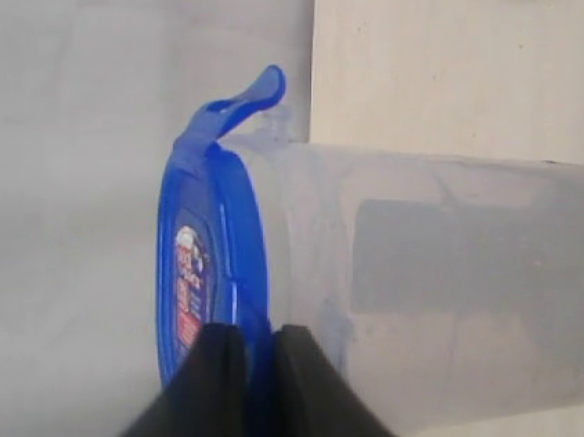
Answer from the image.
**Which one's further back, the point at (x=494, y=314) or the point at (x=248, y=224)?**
The point at (x=494, y=314).

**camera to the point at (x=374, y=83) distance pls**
45.6 centimeters.

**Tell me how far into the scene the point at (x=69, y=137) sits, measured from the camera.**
49.3 centimeters.

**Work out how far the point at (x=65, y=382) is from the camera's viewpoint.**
50.1 centimeters.

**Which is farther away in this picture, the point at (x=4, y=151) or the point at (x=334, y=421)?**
The point at (x=4, y=151).

